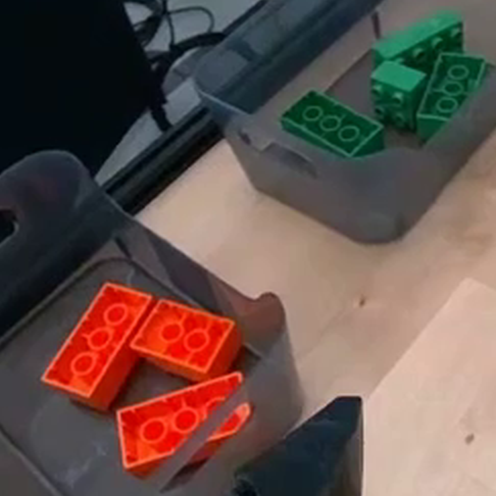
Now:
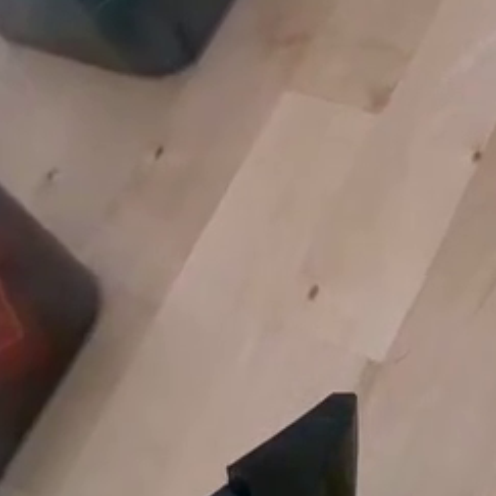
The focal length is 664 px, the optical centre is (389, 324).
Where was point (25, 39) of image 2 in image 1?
[273, 193]
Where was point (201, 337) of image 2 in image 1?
[377, 453]
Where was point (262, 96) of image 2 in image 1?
[449, 277]
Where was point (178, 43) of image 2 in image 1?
[394, 223]
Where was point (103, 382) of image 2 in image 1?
hidden
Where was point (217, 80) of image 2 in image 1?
[415, 257]
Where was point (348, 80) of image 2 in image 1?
out of view
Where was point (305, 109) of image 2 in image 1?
[481, 294]
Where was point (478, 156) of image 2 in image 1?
out of view
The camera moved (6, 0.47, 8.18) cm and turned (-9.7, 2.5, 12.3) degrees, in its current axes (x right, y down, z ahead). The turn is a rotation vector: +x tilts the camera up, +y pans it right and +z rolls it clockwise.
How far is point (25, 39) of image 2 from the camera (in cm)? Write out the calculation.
Same point in image 1: (273, 193)
Lens distortion: small
Corrected for the turn = (273, 193) rotated by (9.7, -2.5, -12.3) degrees = (198, 103)
Shift in x = 198 - 25 = 173 px
Pixels from centre = 198 - 389 = -191 px
Depth = (focal length × move right - pixels from centre × move ahead) / shift = (664 × 6 - (-191) × 8.18) / 173 = (3984 - (-1562.38)) / 173 = 5546.38 / 173 = 32.1 cm
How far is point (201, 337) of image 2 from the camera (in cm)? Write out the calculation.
Same point in image 1: (377, 453)
Lens distortion: small
Corrected for the turn = (377, 453) rotated by (9.7, -2.5, -12.3) degrees = (364, 343)
Shift in x = 364 - 201 = 163 px
Pixels from centre = 364 - 389 = -25 px
Depth = (focal length × move right - pixels from centre × move ahead) / shift = (664 × 6 - (-25) × 8.18) / 163 = (3984 - (-204.5)) / 163 = 4188.5 / 163 = 25.7 cm
